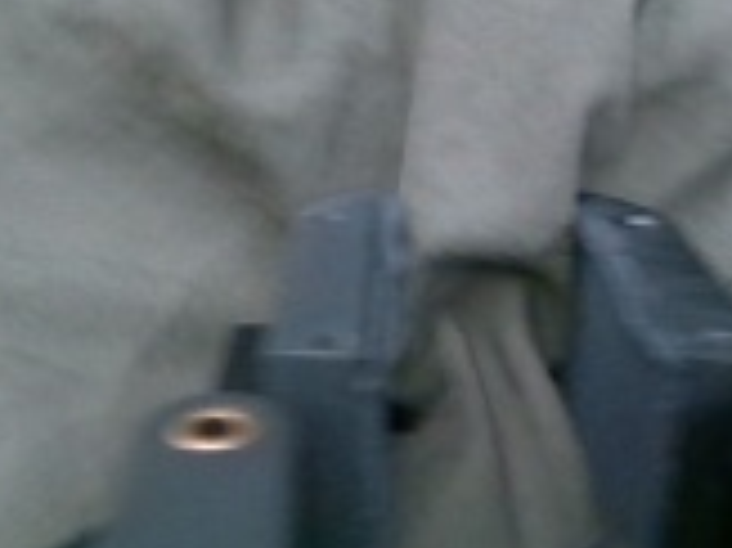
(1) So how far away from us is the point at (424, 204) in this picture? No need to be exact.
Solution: About 4 inches.
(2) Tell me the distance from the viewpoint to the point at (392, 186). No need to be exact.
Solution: Close to 4 inches.
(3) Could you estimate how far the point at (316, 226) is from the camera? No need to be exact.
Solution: Roughly 4 inches from the viewpoint.
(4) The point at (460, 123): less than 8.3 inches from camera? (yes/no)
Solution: yes
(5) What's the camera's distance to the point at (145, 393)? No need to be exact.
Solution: Depth: 4 inches.
